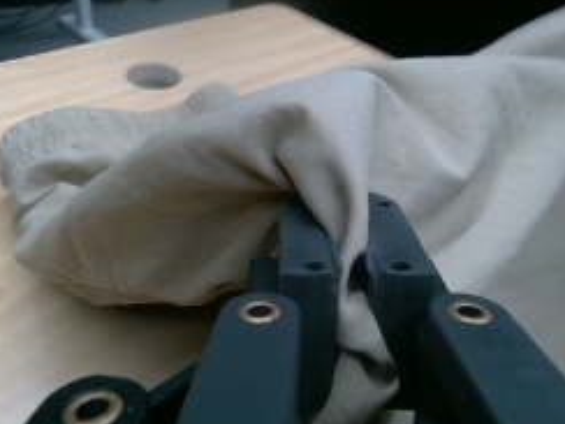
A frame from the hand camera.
fabric pixel: [350, 135]
